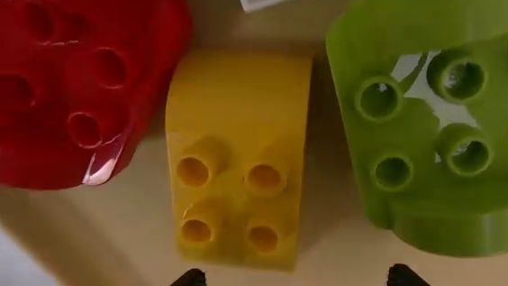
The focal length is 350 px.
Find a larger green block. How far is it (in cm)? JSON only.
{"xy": [451, 110], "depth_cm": 7.4}
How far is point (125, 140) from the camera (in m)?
0.081
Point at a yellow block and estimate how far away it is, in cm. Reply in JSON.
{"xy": [239, 165], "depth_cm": 8.2}
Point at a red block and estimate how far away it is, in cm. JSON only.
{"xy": [90, 60], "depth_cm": 6.9}
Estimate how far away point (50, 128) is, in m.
0.077
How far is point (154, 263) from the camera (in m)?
0.128
